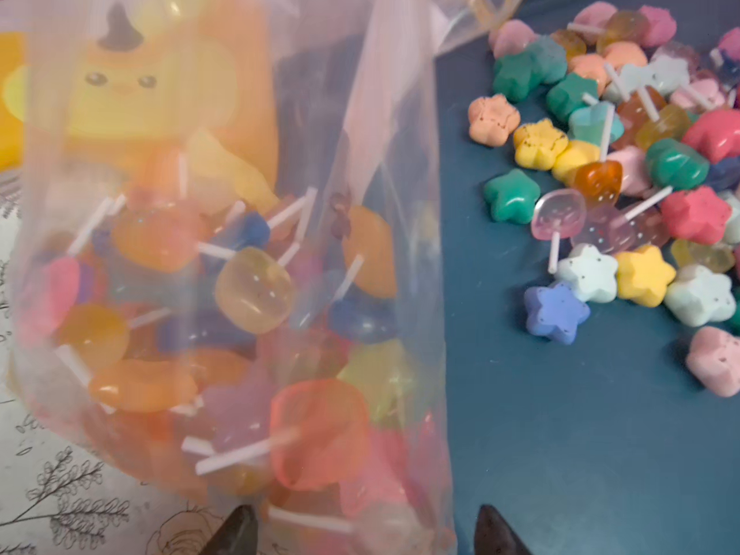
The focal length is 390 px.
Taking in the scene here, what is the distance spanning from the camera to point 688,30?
0.236m

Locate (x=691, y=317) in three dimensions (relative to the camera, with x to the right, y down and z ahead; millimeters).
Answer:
(126, 15, 151)

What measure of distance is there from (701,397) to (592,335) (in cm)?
4.4

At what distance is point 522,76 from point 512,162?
41 mm

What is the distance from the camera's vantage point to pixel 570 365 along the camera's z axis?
14.8 cm

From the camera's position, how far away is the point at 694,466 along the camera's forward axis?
0.136 meters

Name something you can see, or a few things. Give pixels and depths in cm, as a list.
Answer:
- tray (608, 482): 13.2 cm

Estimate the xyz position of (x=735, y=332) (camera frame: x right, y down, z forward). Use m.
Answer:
(0.145, 0.021, 0.153)

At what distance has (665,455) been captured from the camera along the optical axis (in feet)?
0.449

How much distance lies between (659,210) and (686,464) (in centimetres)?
9.2

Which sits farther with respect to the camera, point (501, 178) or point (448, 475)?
point (501, 178)

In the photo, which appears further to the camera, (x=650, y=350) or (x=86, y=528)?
(x=650, y=350)

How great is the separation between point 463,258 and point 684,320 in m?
0.090

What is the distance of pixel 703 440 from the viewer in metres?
0.140

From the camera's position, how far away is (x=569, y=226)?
0.530 ft

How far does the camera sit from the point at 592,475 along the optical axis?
0.133 m

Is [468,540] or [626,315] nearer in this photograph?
[468,540]

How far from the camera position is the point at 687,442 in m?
0.139
